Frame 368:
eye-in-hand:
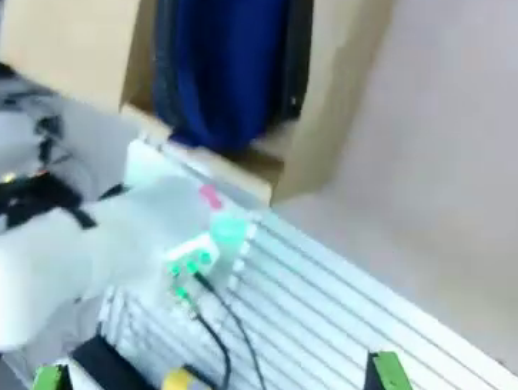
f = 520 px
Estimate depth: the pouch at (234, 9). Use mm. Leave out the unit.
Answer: 380
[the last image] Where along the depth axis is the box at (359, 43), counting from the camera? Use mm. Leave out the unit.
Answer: 364
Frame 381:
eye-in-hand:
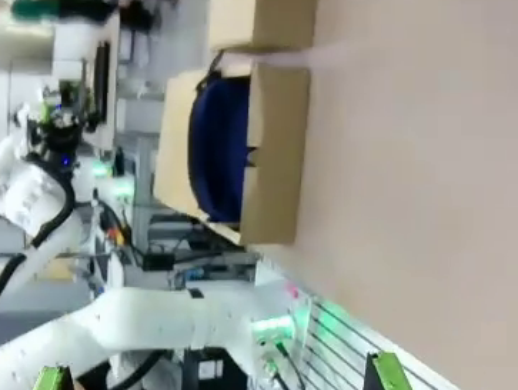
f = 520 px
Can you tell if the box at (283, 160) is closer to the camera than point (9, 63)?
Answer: yes
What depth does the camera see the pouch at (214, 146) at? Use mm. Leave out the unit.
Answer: 754
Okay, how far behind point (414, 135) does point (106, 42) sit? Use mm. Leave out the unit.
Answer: 1777
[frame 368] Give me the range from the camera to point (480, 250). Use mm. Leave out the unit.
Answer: 384
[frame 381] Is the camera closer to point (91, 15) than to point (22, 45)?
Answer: yes
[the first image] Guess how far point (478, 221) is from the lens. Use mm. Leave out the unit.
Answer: 381
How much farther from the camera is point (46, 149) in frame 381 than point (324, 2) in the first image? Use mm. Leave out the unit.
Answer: 564
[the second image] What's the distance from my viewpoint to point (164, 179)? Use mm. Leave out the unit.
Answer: 984
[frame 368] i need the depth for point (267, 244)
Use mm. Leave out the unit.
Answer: 686
